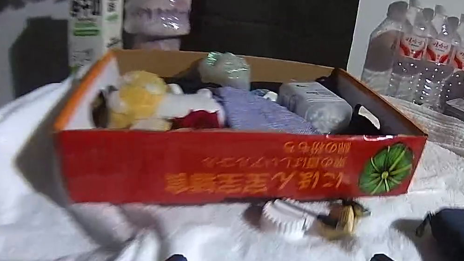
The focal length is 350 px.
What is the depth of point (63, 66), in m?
0.64
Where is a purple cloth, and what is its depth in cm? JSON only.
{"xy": [255, 111], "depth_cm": 36.1}
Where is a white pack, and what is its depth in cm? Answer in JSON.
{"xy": [316, 100], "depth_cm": 39.6}
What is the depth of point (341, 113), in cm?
40.1
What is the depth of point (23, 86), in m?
0.65
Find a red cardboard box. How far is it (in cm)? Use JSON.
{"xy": [237, 165], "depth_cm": 27.0}
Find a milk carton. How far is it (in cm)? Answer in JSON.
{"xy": [95, 11], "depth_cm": 43.9}
